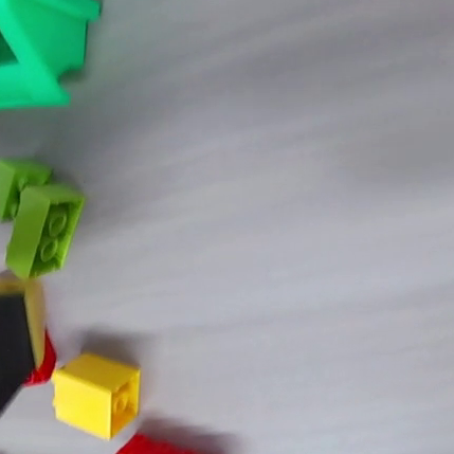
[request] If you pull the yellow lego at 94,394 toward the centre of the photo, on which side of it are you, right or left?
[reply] Right.
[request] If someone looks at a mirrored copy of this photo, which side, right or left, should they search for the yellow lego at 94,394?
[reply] Right.
